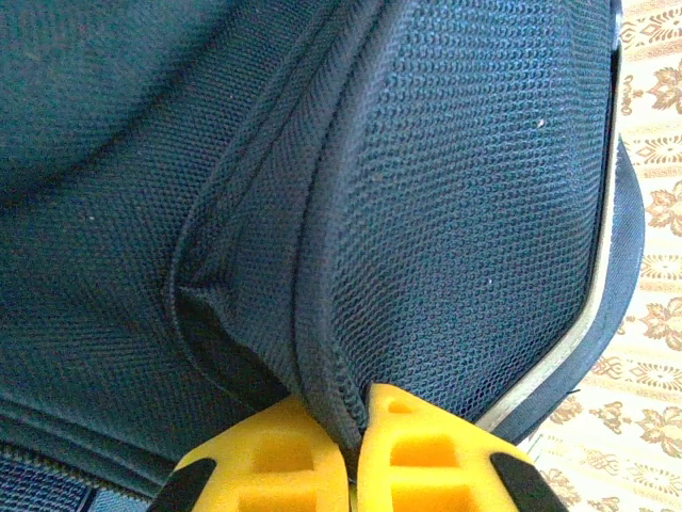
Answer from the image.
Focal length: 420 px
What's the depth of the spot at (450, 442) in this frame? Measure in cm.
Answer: 6.9
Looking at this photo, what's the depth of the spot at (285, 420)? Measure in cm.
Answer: 7.4
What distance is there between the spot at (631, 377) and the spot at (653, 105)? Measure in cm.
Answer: 33.7
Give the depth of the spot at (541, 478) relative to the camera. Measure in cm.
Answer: 5.7
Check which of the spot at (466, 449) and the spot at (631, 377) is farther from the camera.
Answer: spot at (631, 377)
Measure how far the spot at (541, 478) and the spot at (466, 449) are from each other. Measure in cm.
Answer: 1.2
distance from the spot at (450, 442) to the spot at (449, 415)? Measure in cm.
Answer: 0.6
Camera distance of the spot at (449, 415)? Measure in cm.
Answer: 7.5
